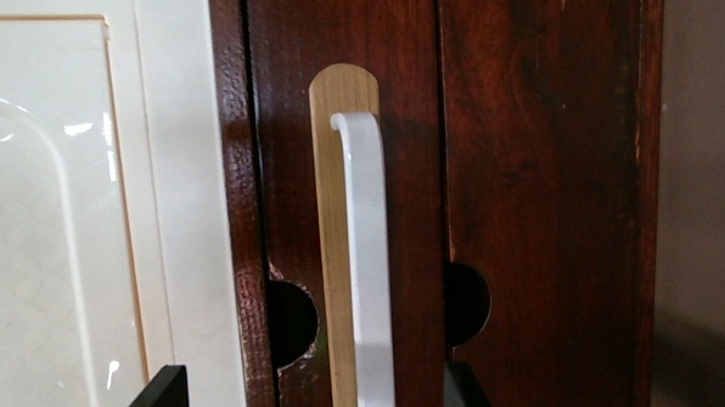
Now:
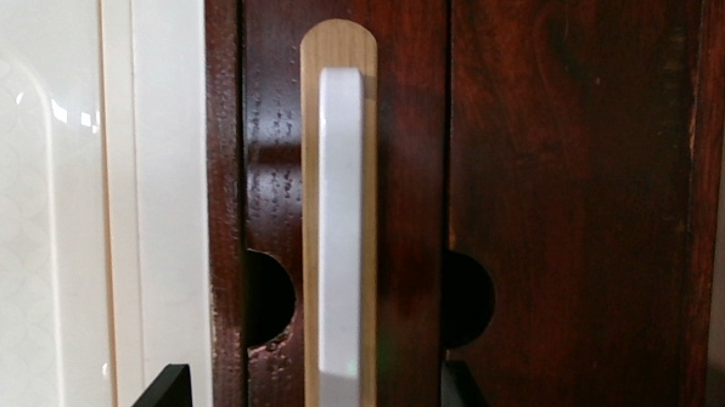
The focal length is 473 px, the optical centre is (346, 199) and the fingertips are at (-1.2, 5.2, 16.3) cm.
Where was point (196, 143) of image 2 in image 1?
[215, 187]
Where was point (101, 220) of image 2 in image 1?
[126, 268]
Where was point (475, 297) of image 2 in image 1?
[472, 299]
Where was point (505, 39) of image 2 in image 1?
[487, 74]
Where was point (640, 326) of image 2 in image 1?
[604, 307]
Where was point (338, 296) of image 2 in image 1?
[369, 306]
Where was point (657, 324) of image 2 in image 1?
[616, 304]
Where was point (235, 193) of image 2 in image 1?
[257, 229]
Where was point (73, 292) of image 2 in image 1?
[103, 338]
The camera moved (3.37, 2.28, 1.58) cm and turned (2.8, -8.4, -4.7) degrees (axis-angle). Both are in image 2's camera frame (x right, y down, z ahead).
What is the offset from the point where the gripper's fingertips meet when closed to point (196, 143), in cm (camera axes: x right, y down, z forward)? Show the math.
Same point in image 1: (215, 187)
Lens distortion: small
With the camera's turn undone = (215, 187) rotated by (-2.8, 8.4, 4.7) degrees = (288, 203)
Disparity in x = 288 - 196 = 92 px
Pixels from centre = 288 - 346 = -58 px
Depth = (focal length * move right - pixels from centre * move ahead) / disparity = (473 * 3.37 - (-58) * 1.58) / 92 = (1594.01 - (-91.64)) / 92 = 1685.65 / 92 = 18.3 cm
Right of the camera = (x - centre x) * depth / focal length = (196 - 346) * 18.3 / 473 = -5.8 cm
Down from the camera = (y - centre y) * depth / focal length = (143 - 199) * 18.3 / 473 = -2.2 cm
Offset = (right, down, depth) - fingertips = (-5.8, -2.2, 18.3) - (-1.2, 5.2, 16.3) = (-4.6, -7.4, 2.0) cm
Is that point where the fingertips would close? no
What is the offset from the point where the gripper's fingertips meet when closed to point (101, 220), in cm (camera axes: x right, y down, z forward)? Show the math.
Same point in image 1: (126, 268)
Lens distortion: small
With the camera's turn undone = (126, 268) rotated by (-2.8, 8.4, 4.7) degrees = (199, 273)
Disparity in x = 199 - 101 = 98 px
Pixels from centre = 199 - 346 = -147 px
Depth = (focal length * move right - pixels from centre * move ahead) / disparity = (473 * 3.37 - (-147) * 1.58) / 98 = (1594.01 - (-232.26)) / 98 = 1826.27 / 98 = 18.6 cm
Right of the camera = (x - centre x) * depth / focal length = (101 - 346) * 18.6 / 473 = -9.6 cm
Down from the camera = (y - centre y) * depth / focal length = (220 - 199) * 18.6 / 473 = 0.8 cm
Offset = (right, down, depth) - fingertips = (-9.6, 0.8, 18.6) - (-1.2, 5.2, 16.3) = (-8.4, -4.4, 2.3) cm
Is that point where the fingertips would close? no
